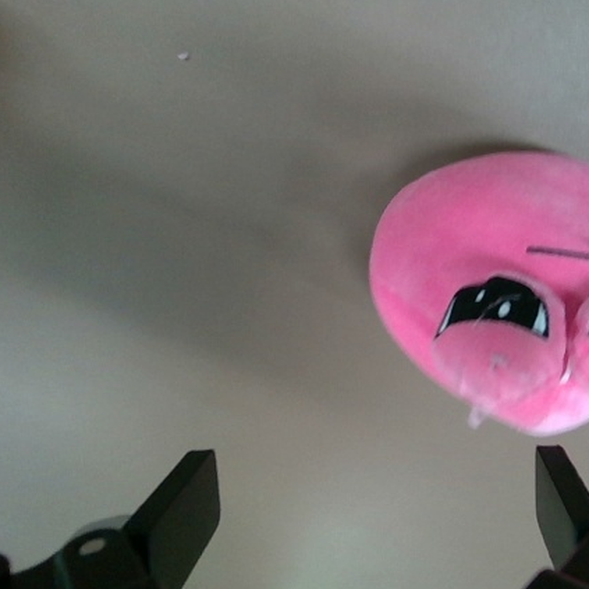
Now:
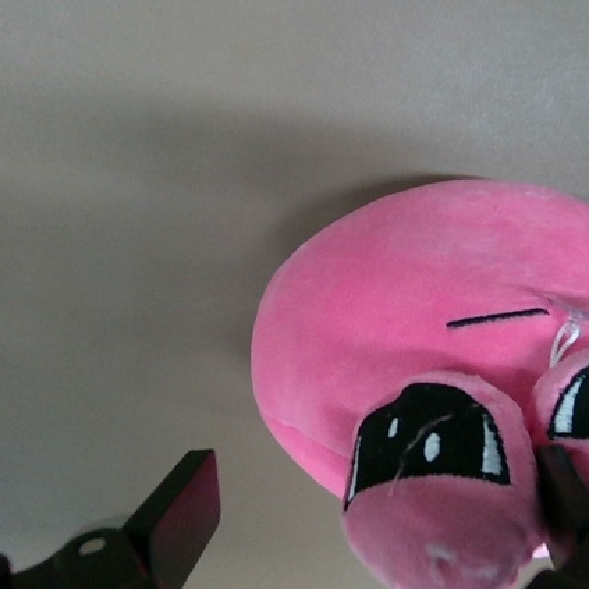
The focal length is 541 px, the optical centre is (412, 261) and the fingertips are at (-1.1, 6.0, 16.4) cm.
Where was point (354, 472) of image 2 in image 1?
[447, 315]
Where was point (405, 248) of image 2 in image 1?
[511, 192]
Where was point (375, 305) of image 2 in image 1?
[480, 224]
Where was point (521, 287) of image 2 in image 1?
[585, 238]
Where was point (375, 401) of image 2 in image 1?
[468, 282]
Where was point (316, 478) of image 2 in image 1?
[399, 335]
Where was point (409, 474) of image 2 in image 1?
[488, 318]
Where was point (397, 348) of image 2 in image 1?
[489, 255]
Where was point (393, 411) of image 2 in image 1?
[481, 287]
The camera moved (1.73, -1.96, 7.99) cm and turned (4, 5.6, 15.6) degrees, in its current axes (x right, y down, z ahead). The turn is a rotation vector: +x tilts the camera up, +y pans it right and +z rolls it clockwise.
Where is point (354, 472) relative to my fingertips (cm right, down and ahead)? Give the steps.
Match in image 1: (447, 315)
Lens distortion: small
With the camera's turn undone = (447, 315) rotated by (-4, -5.6, -15.6) degrees = (413, 348)
Shift in y = 348 - 472 = -124 px
Pixels from centre = 348 - 261 = 87 px
Depth = (focal length × move down - pixels from centre × move ahead) / shift = (541 × (-1.96) - 87 × 7.99) / (-124) = (-1060.36 - 695.13) / (-124) = -1755.49 / (-124) = 14.2 cm
Right of the camera = (x - centre x) × depth / focal length = (354 - 412) × 14.2 / 541 = -1.5 cm
Down from the camera = (y - centre y) × depth / focal length = (472 - 261) × 14.2 / 541 = 5.5 cm
From the fingertips = (right, down, depth) - fingertips = (-1.5, 5.5, 14.2) - (-1.1, 6.0, 16.4) = (-0.4, -0.5, -2.2) cm
Between the fingers? yes
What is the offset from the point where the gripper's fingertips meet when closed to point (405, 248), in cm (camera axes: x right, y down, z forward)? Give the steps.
Match in image 1: (511, 192)
Lens distortion: small
With the camera's turn undone = (511, 192) rotated by (-4, -5.6, -15.6) degrees = (441, 214)
Shift in x = 441 - 405 = 36 px
Pixels from centre = 441 - 412 = 29 px
Depth = (focal length × move right - pixels from centre × move ahead) / shift = (541 × 1.73 - 29 × 7.99) / 36 = (935.93 - 231.71) / 36 = 704.22 / 36 = 19.6 cm
Right of the camera = (x - centre x) × depth / focal length = (405 - 412) × 19.6 / 541 = -0.3 cm
Down from the camera = (y - centre y) × depth / focal length = (248 - 261) × 19.6 / 541 = -0.5 cm
From the fingertips = (right, down, depth) - fingertips = (-0.3, -0.5, 19.6) - (-1.1, 6.0, 16.4) = (0.8, -6.5, 3.2) cm
Between the fingers? no
